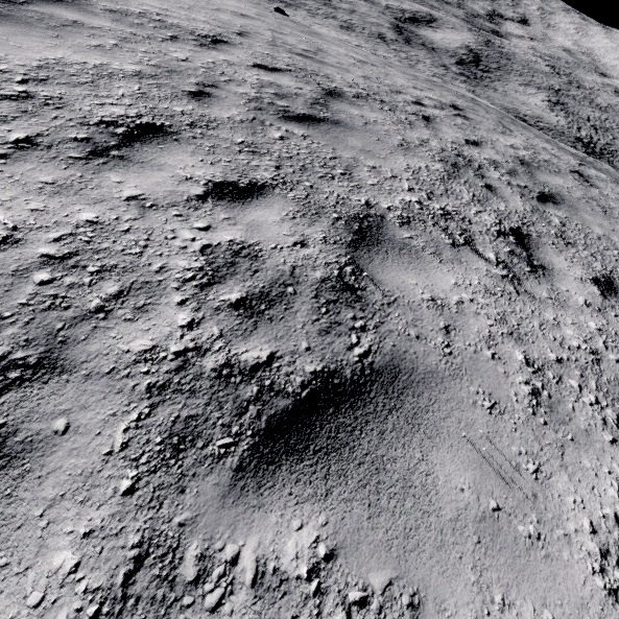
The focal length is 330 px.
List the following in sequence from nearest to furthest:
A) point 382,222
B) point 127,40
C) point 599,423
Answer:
point 599,423 < point 382,222 < point 127,40

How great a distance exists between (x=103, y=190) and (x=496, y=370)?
9.56ft

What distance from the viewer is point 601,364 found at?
263 cm

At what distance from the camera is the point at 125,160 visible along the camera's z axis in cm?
257

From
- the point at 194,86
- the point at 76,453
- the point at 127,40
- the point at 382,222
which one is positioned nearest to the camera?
the point at 76,453

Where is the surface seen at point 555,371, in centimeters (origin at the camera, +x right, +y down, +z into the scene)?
(180, 45, 241)

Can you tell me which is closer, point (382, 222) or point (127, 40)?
point (382, 222)

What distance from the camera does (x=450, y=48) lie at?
6700 cm

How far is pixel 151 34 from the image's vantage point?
4904 mm

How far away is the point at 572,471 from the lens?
6.15 feet

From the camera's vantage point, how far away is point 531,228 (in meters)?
4.22

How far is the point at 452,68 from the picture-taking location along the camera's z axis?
5648 cm

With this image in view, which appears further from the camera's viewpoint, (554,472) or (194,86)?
(194,86)

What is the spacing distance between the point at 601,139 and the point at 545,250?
76.7 m

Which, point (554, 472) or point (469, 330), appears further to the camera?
point (469, 330)

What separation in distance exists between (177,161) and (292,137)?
162 centimetres

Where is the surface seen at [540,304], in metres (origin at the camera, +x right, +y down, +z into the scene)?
(2.08, -0.05, 2.97)

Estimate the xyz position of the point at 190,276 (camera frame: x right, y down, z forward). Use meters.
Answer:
(-0.71, -0.20, 2.00)

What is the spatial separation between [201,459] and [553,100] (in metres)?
91.6

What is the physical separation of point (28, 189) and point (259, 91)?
11.7 feet

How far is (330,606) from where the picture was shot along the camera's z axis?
1.20m

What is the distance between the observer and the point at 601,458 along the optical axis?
2.00 meters

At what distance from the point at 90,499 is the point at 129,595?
0.33 metres
